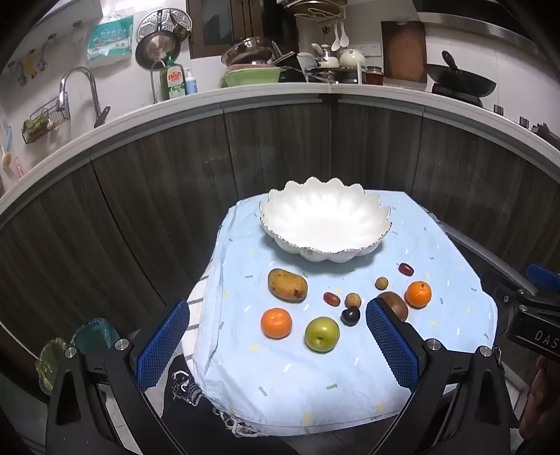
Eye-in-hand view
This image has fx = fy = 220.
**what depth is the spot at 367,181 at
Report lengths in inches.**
29.6

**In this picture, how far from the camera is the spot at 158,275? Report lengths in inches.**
25.5

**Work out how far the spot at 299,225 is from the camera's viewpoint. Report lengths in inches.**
19.8

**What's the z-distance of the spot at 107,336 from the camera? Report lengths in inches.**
19.1

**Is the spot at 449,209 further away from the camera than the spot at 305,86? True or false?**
false

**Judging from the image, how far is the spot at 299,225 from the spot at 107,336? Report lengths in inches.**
27.6

